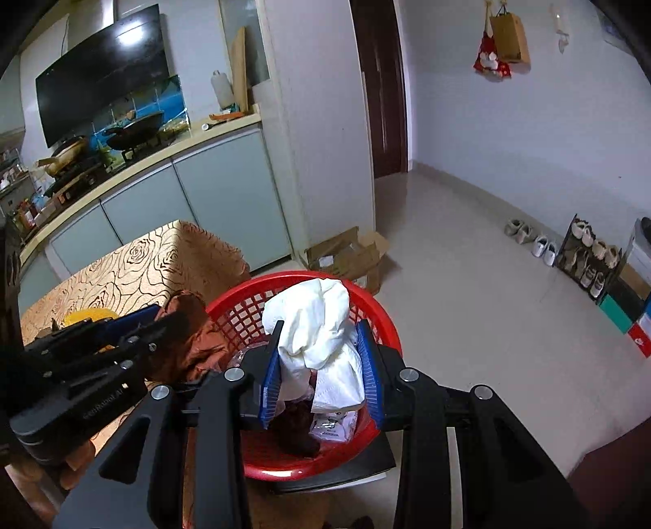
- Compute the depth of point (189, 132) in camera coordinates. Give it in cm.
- Roughly 93.1 cm
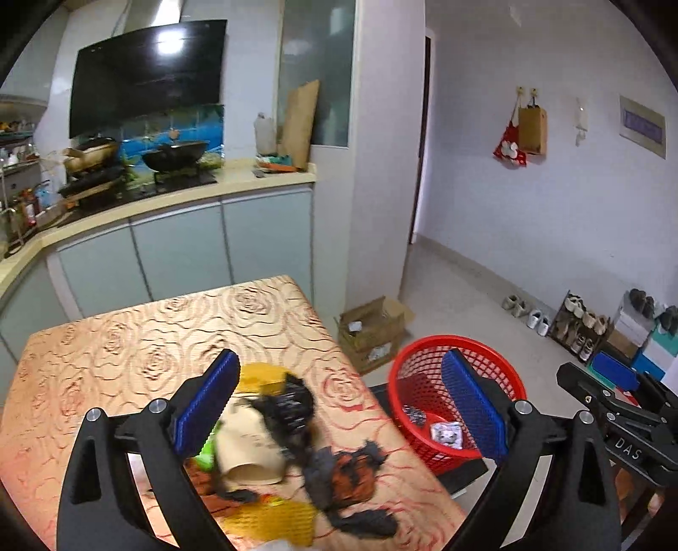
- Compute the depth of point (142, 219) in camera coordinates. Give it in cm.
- Roughly 71.2 cm
